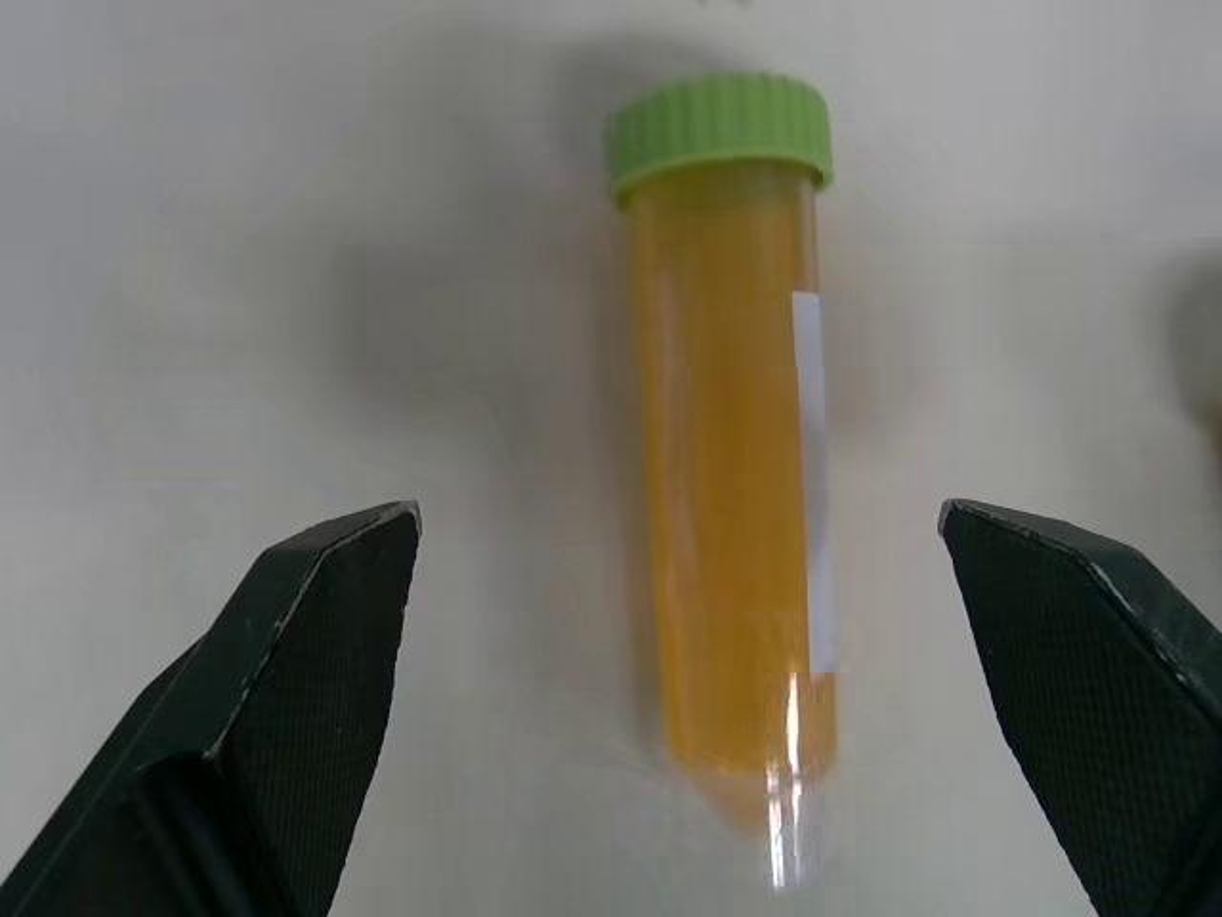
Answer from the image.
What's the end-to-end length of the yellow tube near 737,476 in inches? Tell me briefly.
About 4.3 inches, I think.
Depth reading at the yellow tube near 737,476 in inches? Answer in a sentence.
The yellow tube near 737,476 sits about 4.5 inches away.
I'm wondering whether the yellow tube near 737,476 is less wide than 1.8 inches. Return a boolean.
True
